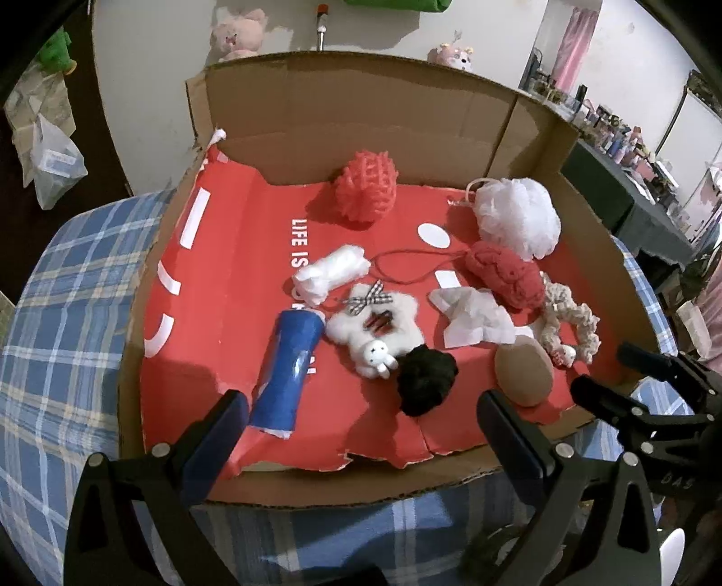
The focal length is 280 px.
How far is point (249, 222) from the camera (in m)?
0.205
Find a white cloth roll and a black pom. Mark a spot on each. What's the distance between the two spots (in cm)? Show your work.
White cloth roll: pixel (331, 272), depth ~ 17.7 cm
Black pom: pixel (427, 378), depth ~ 13.1 cm
Offset across the image ~ 7.8 cm
Depth offset = 17.7 - 13.1 = 4.6 cm
Total distance = sqrt(offset across the image**2 + depth offset**2) = sqrt(7.8**2 + 4.6**2) = 9.1 cm
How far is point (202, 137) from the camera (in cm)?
16.0
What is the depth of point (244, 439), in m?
0.131
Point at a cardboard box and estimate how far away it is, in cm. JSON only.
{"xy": [342, 131], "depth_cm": 20.9}
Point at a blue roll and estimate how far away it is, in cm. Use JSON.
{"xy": [289, 369], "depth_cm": 14.6}
